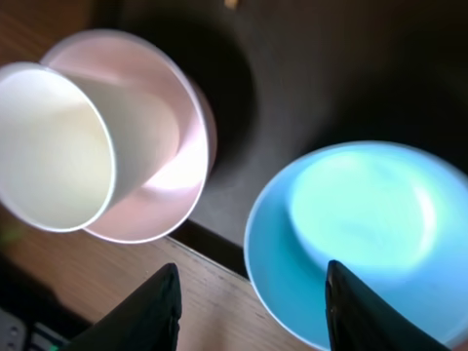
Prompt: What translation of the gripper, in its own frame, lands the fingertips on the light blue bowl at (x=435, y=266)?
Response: 0.109 m right, 0.054 m down, 0.073 m forward.

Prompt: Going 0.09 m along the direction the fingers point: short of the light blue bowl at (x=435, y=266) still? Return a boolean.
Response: False

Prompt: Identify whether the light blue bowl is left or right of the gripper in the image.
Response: Right.

